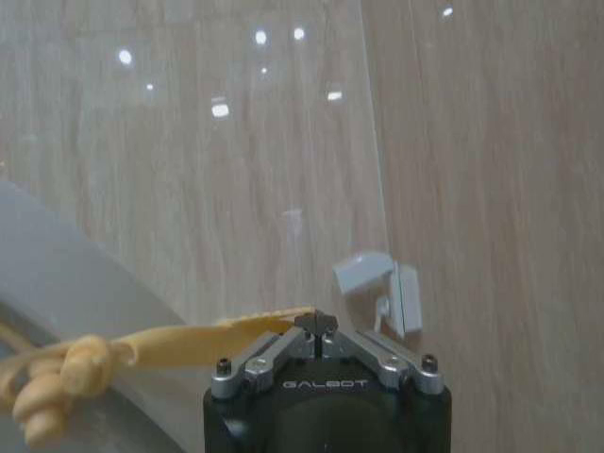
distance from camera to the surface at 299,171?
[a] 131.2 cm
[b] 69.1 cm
b
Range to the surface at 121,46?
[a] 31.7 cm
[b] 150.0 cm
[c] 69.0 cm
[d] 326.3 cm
c
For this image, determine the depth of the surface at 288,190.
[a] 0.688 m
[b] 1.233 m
a
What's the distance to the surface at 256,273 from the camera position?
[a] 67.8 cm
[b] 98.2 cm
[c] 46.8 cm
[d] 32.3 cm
a
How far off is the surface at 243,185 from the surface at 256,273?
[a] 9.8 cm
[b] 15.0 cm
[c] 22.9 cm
b
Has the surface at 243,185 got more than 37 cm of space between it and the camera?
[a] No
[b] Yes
b
